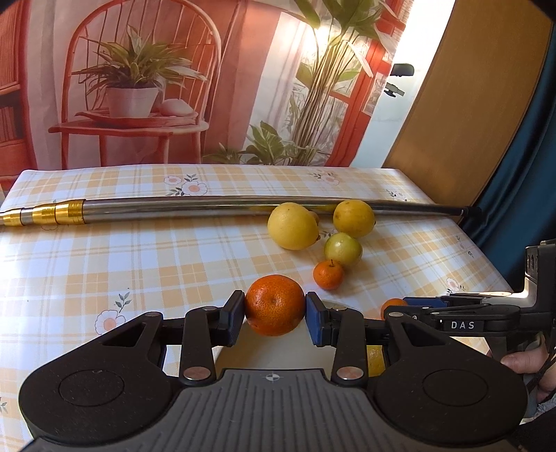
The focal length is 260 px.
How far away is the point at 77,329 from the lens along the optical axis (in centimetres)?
17.7

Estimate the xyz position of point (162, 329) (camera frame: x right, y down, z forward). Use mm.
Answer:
(-41, 35, 87)

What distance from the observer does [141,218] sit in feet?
0.944

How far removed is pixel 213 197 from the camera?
320mm

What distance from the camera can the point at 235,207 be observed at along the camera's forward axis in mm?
328

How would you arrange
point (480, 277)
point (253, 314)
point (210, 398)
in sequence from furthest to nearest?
1. point (480, 277)
2. point (253, 314)
3. point (210, 398)

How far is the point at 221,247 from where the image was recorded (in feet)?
0.988

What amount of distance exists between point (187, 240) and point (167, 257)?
34mm

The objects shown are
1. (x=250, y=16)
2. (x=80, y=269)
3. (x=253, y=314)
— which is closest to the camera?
(x=253, y=314)

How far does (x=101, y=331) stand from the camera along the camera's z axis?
18.6cm

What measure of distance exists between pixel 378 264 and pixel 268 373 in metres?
0.330

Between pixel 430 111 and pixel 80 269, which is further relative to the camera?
pixel 430 111

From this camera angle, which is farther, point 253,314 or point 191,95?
point 191,95

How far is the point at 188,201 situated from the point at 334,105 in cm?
59.5

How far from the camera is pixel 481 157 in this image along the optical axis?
537mm

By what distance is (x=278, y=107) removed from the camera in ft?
2.198

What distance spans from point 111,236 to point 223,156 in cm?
53.5

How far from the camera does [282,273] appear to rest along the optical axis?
297 millimetres

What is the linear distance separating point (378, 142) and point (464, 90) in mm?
710

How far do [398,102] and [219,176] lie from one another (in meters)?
0.918

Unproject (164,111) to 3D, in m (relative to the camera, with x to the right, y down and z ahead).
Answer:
(-0.284, -0.322, 0.582)

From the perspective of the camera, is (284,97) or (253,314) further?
(284,97)

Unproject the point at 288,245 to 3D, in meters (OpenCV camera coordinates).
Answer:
(0.018, 0.013, 0.307)
